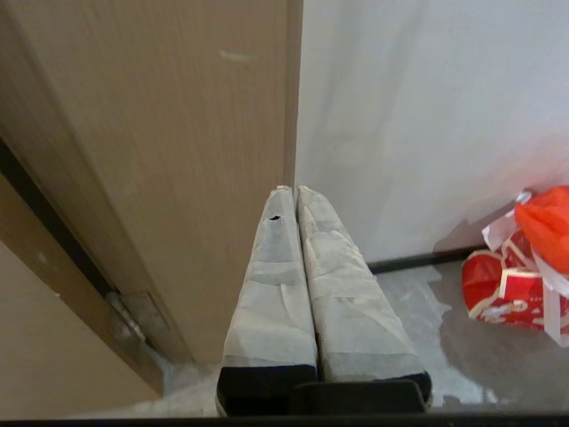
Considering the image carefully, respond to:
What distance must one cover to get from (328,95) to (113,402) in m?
0.652

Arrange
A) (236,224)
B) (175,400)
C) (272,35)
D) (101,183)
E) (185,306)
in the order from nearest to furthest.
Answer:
(272,35) < (101,183) < (236,224) < (185,306) < (175,400)

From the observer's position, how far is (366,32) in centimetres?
46.6

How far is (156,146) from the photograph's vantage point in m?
0.331

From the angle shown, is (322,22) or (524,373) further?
(524,373)

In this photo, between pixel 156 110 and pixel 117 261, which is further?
pixel 117 261

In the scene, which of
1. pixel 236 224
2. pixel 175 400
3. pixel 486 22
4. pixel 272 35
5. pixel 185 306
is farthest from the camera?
pixel 175 400

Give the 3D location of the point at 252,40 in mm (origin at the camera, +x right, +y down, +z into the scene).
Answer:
(-23, -123, 275)

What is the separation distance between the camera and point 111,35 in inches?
9.98

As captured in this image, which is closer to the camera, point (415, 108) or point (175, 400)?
point (415, 108)

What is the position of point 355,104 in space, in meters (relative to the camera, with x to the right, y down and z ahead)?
(0.098, -0.152, 0.546)

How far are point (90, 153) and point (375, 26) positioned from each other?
0.348m

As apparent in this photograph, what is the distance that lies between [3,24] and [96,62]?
5.8cm

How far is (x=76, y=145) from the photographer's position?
0.318 metres

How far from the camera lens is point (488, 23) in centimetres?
49.1

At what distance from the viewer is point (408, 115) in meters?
0.584

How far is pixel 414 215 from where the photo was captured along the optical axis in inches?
31.75

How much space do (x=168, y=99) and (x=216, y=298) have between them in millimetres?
346

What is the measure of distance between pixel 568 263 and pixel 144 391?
762 mm

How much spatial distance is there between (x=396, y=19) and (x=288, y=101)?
22.7 cm

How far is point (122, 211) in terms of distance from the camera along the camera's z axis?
38.6cm

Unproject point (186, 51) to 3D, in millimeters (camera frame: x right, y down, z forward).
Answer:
(-70, -115, 272)

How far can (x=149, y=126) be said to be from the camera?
0.314m
